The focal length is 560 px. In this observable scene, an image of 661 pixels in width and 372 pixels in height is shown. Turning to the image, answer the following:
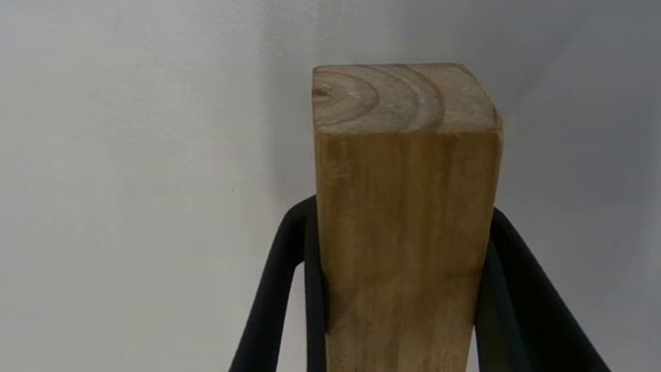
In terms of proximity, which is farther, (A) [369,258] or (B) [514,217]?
(B) [514,217]

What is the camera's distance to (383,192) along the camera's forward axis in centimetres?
9.1

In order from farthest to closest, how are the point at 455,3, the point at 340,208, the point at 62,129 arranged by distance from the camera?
the point at 62,129
the point at 455,3
the point at 340,208

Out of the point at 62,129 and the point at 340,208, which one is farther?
the point at 62,129

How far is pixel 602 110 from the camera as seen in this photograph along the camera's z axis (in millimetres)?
125

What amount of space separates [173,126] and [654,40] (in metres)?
0.11

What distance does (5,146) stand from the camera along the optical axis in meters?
0.15

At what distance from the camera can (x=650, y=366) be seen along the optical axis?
152 millimetres

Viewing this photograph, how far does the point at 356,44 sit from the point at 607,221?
0.245 feet

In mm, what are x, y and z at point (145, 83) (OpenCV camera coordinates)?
(-44, -24, 138)

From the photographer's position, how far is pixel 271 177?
0.14 m

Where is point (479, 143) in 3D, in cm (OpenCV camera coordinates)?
(2.3, -0.6, 8.7)

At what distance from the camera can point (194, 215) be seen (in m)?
0.15

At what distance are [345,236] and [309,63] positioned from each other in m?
0.05

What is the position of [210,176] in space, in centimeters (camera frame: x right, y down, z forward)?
(-3.1, -0.2, 14.7)

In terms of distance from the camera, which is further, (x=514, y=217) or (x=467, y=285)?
(x=514, y=217)

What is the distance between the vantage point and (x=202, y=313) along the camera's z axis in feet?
0.55

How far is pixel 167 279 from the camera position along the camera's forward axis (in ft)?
0.54

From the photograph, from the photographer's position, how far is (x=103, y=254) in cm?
16.3

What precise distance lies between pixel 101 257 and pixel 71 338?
3.7 centimetres

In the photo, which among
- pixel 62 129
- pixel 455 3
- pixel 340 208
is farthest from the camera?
pixel 62 129

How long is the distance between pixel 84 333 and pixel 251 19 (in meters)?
0.12
